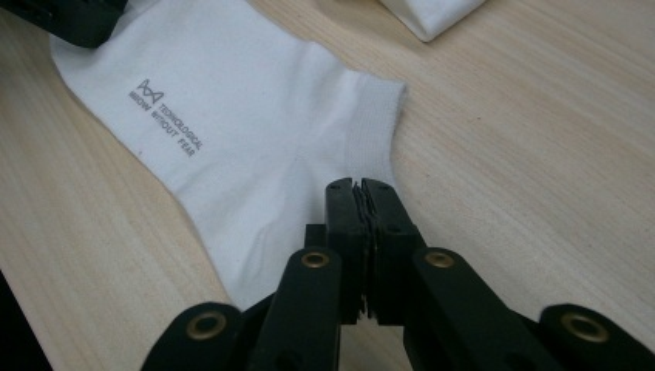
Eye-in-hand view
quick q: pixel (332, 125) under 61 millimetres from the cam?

No.

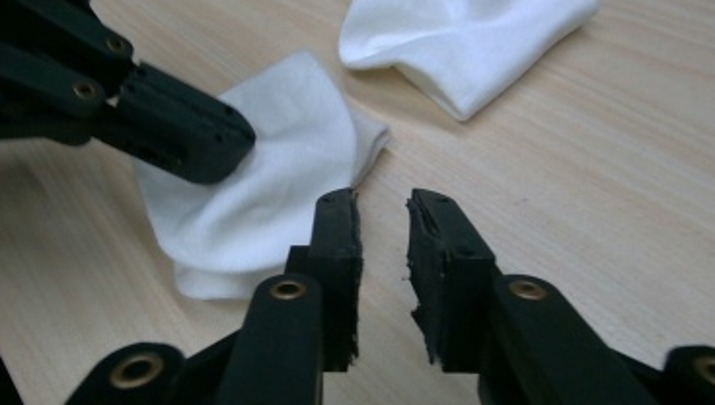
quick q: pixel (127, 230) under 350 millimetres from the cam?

Yes.

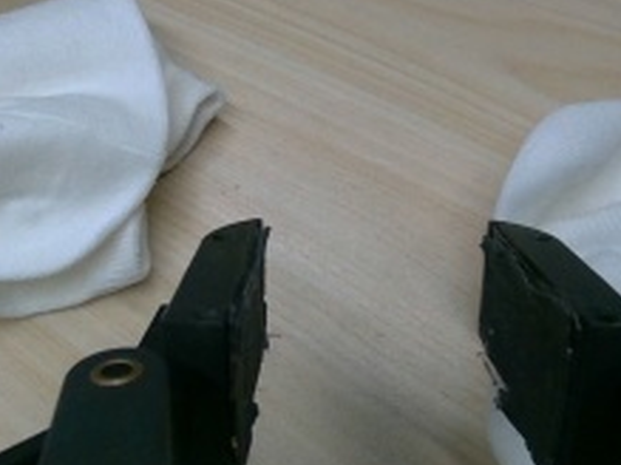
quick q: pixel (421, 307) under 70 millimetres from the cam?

No.

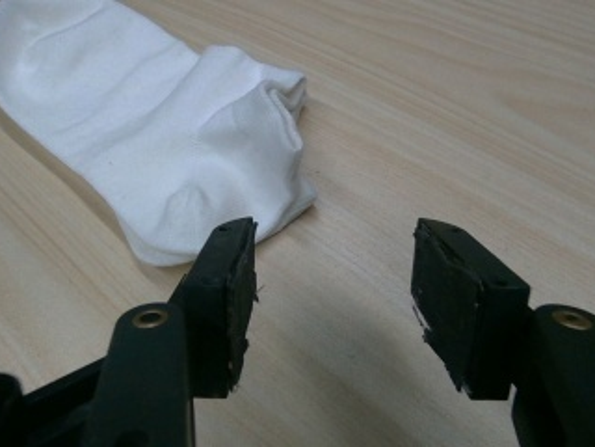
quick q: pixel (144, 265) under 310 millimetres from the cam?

Yes.

